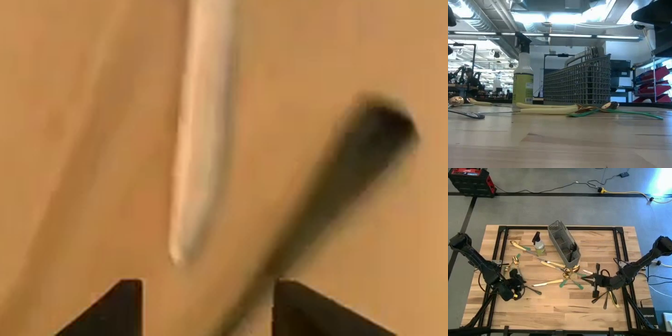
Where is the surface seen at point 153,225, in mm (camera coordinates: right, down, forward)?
(-24, 19, 191)

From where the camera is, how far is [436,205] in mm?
209

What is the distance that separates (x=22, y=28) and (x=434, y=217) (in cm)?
16.2

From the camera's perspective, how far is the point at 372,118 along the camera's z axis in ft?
0.72

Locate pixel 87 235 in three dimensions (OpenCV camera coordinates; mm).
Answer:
(-45, 22, 186)

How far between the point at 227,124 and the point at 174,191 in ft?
0.11

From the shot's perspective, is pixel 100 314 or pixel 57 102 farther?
pixel 57 102

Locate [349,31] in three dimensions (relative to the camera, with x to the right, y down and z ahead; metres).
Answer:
(0.046, -0.052, 0.237)

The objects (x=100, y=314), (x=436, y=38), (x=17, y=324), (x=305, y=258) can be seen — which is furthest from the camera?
(x=436, y=38)

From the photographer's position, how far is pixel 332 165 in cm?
21.0

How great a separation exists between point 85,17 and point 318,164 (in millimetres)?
103

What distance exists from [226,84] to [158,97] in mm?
25

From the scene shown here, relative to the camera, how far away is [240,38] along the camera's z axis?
0.750 feet

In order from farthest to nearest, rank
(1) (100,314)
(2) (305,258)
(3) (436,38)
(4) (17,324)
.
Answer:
(3) (436,38), (2) (305,258), (4) (17,324), (1) (100,314)

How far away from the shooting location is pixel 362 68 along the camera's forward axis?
0.23m

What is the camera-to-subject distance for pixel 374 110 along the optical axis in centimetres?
22.2

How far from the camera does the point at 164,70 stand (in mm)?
218

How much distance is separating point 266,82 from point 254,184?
41 millimetres

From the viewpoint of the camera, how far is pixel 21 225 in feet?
0.60

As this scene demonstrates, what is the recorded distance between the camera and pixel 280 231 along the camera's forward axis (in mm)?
197

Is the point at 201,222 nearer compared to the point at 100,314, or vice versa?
the point at 100,314

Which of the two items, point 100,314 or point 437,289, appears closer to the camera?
point 100,314

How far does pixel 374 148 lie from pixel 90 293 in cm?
11.0
